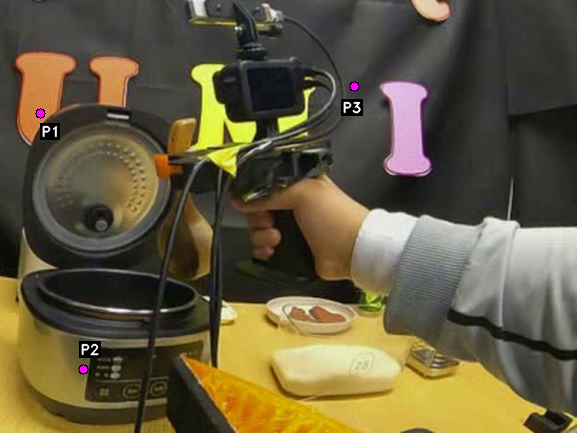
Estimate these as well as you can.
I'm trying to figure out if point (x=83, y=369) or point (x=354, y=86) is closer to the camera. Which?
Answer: Point (x=83, y=369).
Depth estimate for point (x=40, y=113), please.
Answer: 1019 mm.
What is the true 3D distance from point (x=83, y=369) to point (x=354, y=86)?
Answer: 1175 mm.
